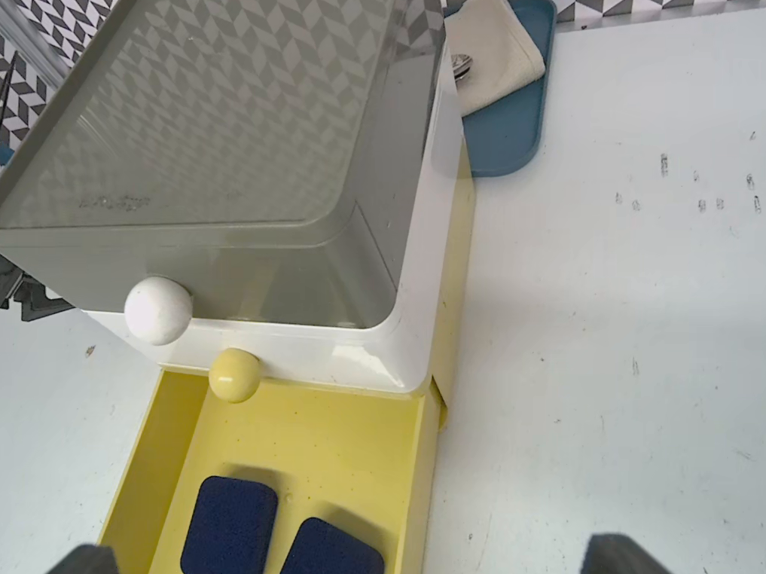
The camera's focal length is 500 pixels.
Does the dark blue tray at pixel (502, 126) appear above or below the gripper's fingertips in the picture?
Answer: above
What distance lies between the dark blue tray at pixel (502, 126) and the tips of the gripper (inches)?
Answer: 16.2 inches
